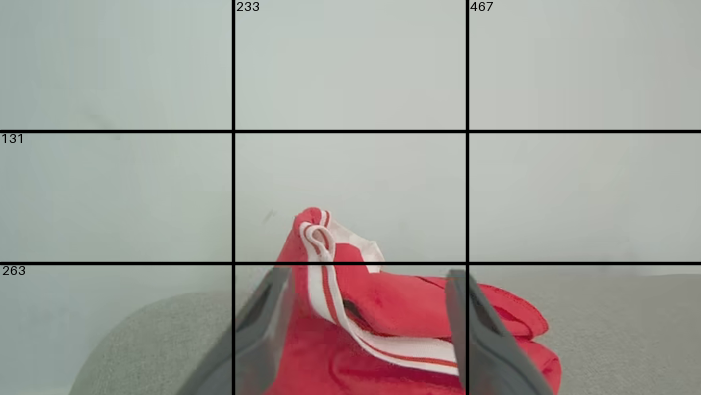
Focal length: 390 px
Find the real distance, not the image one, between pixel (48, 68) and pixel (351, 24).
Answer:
25.9 cm
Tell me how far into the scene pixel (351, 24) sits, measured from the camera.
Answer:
39.1 cm
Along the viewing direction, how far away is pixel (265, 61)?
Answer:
38.4 cm
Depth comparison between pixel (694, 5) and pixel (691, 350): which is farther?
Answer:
pixel (694, 5)
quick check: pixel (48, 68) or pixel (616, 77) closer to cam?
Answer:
pixel (48, 68)
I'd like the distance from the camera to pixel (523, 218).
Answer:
58.0 cm
